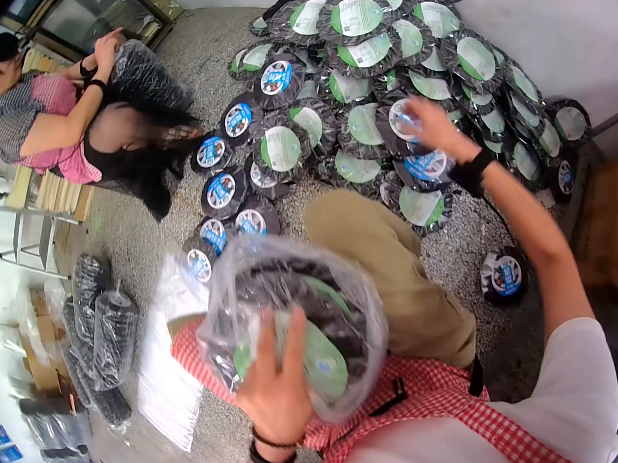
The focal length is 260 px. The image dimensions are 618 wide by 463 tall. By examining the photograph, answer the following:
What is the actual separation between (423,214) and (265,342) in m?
0.603

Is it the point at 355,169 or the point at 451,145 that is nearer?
the point at 451,145

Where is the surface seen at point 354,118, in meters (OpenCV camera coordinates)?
(0.124, -0.317, 0.664)

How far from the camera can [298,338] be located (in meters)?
0.227

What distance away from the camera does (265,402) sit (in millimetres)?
200

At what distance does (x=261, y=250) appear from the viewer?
0.935 feet

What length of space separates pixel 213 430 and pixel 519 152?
1.647 m

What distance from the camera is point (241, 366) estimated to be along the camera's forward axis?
0.870 feet

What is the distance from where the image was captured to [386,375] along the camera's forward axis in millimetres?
363

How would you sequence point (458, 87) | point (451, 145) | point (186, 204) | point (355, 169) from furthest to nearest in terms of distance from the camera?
point (186, 204), point (355, 169), point (458, 87), point (451, 145)

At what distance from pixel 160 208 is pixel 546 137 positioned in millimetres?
1475

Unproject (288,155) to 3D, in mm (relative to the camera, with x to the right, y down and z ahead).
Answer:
(-61, -219, 721)

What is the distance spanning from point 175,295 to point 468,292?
1.048 meters

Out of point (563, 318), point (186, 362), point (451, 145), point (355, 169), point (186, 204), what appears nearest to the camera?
point (563, 318)

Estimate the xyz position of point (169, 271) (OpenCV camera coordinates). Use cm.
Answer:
(-56.3, 15.7, 92.4)

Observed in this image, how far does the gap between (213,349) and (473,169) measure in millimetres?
460

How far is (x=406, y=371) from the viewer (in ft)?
1.143

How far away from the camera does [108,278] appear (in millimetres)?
1037

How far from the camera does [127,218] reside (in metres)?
1.038

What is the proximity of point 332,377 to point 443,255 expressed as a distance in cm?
61.6

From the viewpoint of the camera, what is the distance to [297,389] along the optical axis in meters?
0.208

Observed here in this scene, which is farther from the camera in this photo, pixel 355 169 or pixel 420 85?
pixel 355 169

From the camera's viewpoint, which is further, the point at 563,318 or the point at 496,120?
the point at 496,120
